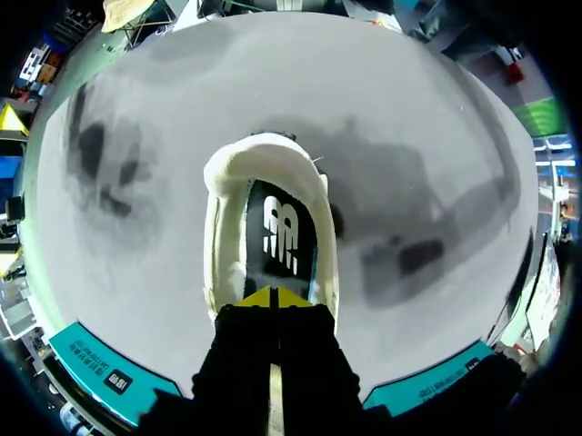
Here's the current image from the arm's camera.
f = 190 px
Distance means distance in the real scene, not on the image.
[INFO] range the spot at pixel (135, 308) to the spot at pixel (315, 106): 0.362 m
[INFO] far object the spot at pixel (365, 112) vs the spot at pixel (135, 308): the spot at pixel (135, 308)
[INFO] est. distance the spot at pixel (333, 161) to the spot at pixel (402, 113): 0.113 m
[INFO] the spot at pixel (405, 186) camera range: 0.178 m
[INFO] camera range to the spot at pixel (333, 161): 0.178 m
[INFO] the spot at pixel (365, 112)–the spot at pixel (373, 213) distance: 0.109 m
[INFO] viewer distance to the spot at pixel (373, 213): 0.182 m
